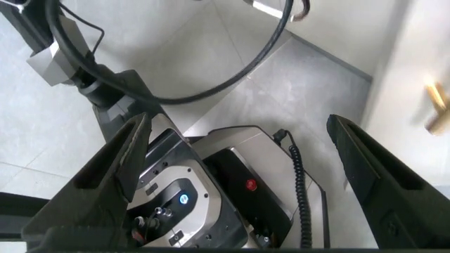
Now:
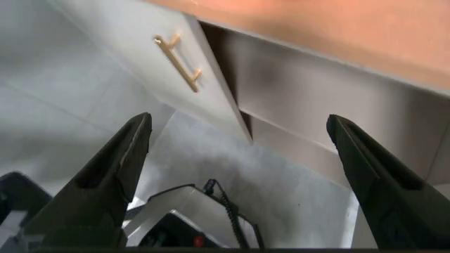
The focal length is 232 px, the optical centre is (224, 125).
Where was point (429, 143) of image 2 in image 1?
out of view
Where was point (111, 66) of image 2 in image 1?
out of view
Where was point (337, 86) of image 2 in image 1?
out of view
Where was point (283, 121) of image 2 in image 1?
out of view
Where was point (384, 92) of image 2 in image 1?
out of view
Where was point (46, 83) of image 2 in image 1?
out of view
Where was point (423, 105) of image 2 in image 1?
out of view
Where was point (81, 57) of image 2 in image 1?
out of view
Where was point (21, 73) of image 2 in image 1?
out of view
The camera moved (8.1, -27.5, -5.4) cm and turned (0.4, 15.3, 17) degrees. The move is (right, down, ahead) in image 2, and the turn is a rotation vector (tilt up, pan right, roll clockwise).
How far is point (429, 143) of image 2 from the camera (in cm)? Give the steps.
In image 1: out of view, so can't triangulate
Depth ≈ 42.2 cm
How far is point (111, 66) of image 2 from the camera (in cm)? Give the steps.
In image 1: out of view, so can't triangulate
Depth ≈ 70.6 cm
